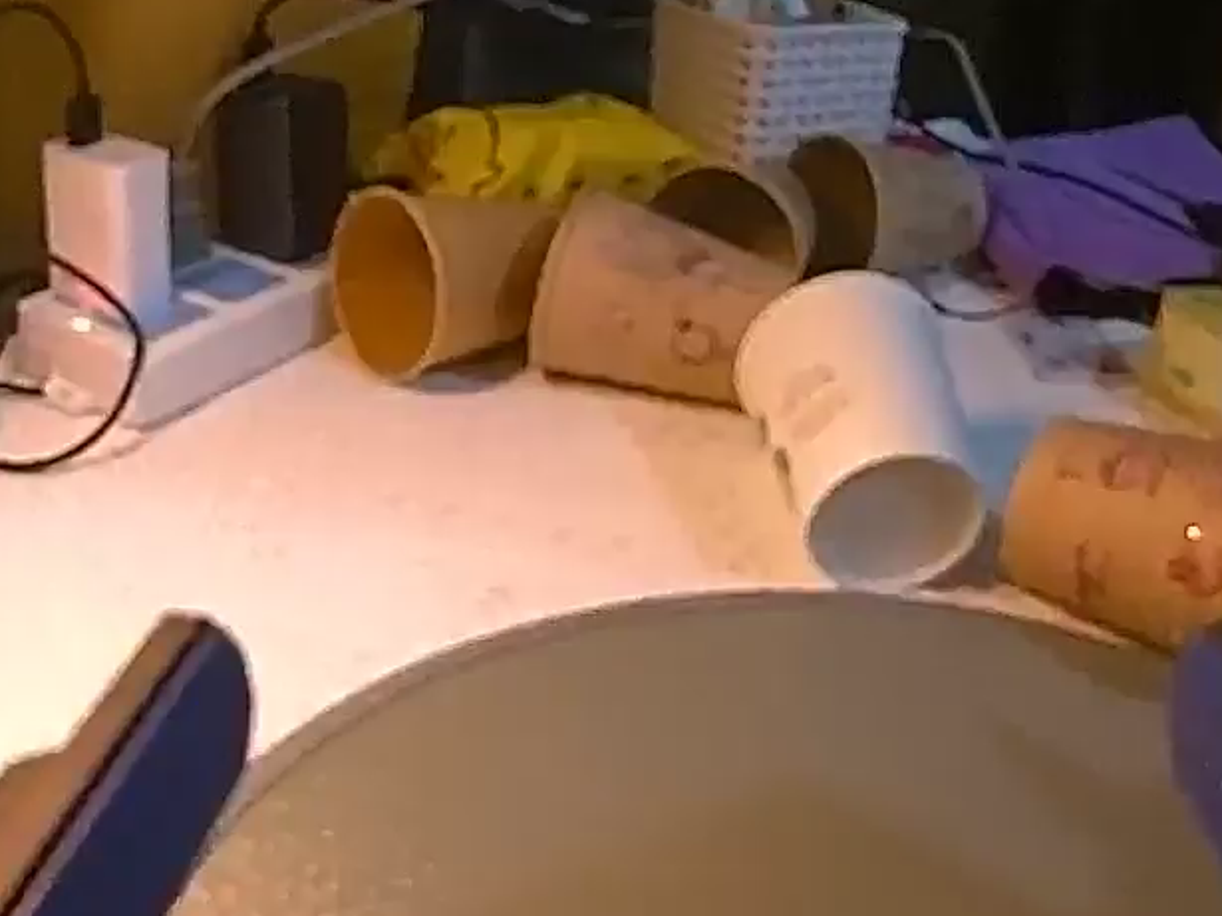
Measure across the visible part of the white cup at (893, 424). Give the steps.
Real size: about 5.7 cm
Edges: (772, 459), (960, 406)
Apparent size = sqrt((960 - 772)^2 + (459 - 406)^2) = 195 px
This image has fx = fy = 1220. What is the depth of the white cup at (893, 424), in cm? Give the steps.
Distance from the camera = focal length * real size / apparent size = 1220 * 5.7 / 195 = 35.7 cm
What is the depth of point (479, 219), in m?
0.43
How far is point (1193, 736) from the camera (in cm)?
10.7
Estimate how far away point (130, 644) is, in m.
0.29
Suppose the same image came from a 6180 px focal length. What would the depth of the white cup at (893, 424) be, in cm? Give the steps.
Distance from the camera = focal length * real size / apparent size = 6180 * 5.7 / 195 = 180.6 cm
